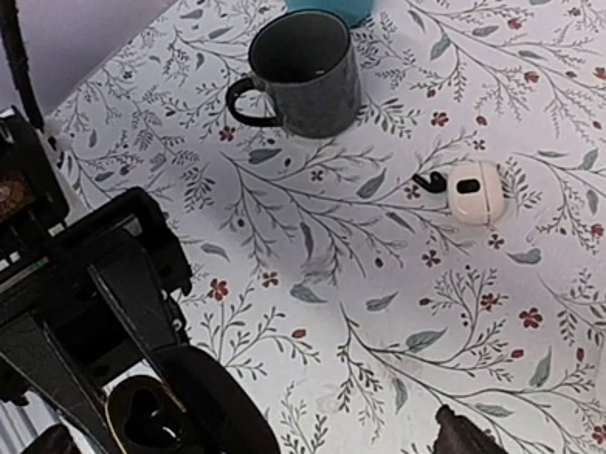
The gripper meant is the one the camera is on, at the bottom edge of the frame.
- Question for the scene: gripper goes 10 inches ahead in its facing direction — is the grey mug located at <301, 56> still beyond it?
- Yes
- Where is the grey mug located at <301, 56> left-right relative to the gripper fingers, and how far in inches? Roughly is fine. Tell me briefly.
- About 2 inches to the right, I think.
